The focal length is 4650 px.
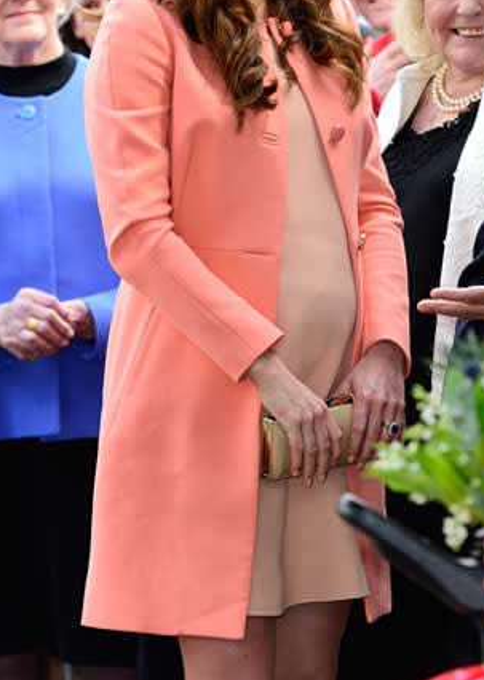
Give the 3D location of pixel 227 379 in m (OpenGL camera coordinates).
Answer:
(-0.03, -0.07, -8.74)

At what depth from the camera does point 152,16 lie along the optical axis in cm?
881

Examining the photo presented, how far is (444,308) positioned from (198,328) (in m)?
0.59

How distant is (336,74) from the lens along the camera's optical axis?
925 centimetres

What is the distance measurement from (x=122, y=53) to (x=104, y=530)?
91 centimetres

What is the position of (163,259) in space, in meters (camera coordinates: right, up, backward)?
(-0.14, 0.15, -8.58)

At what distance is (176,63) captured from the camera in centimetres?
880

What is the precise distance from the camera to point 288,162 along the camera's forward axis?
352 inches

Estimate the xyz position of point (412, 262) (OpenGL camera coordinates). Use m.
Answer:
(0.39, 0.18, -10.69)

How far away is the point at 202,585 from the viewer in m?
8.63

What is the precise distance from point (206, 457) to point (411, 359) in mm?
1620

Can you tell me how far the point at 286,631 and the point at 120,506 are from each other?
1.58ft

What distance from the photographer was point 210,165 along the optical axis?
881 centimetres

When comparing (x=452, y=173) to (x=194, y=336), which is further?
(x=452, y=173)

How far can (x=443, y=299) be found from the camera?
29.5 feet

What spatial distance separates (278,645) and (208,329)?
84 centimetres

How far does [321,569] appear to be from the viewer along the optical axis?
8.95 m

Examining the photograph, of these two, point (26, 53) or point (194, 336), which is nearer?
point (194, 336)

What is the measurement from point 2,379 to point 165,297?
9.69ft

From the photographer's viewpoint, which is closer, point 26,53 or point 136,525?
point 136,525

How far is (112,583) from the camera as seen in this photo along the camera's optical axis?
28.8 ft
